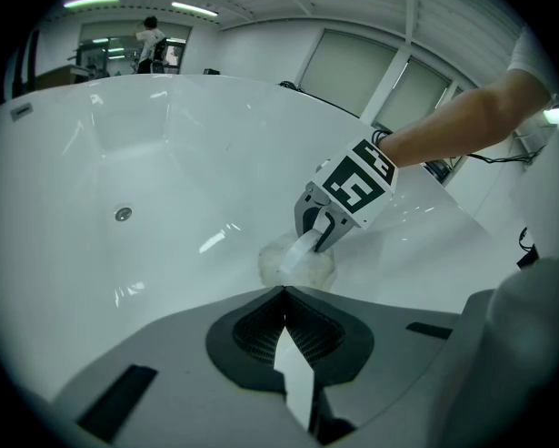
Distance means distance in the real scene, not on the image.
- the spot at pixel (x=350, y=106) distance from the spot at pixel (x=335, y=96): 0.353 metres
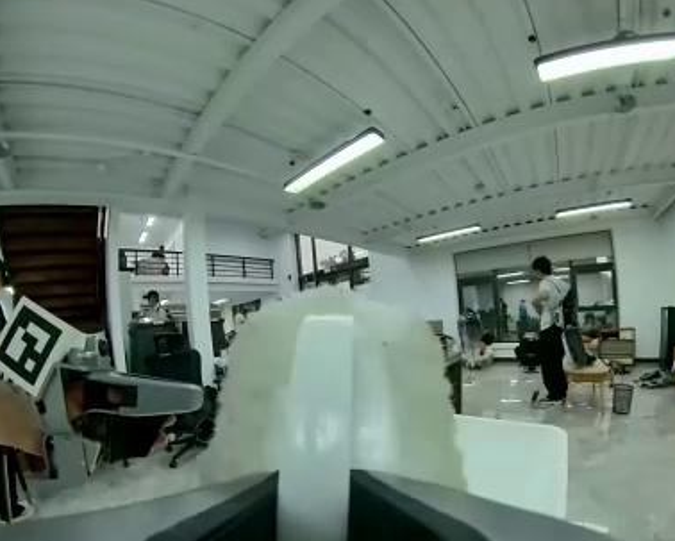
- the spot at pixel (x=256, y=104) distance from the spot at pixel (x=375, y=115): 1.013 metres
